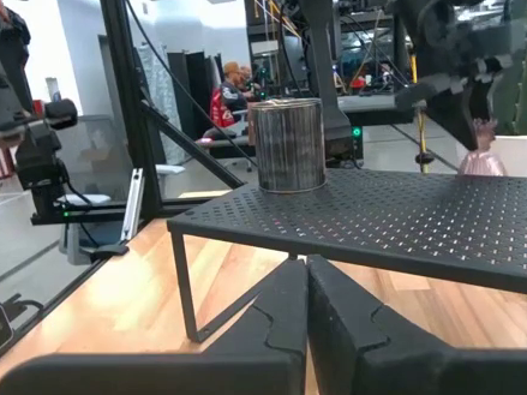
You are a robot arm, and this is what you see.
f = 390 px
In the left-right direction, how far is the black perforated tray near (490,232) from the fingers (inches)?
Close to 5.6 in to the right.
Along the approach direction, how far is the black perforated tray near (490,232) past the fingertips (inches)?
About 5.9 in, forward only.
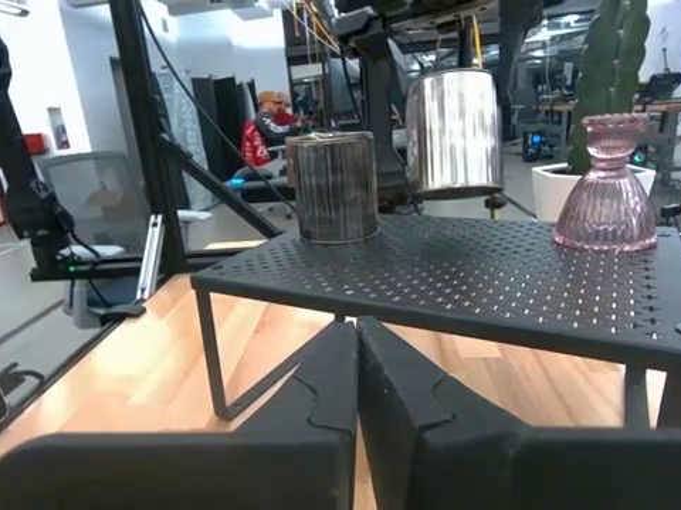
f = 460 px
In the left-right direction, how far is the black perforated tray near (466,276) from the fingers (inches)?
Close to 3.6 in to the right.
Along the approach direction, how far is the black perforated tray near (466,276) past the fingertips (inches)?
About 7.3 in, forward only.
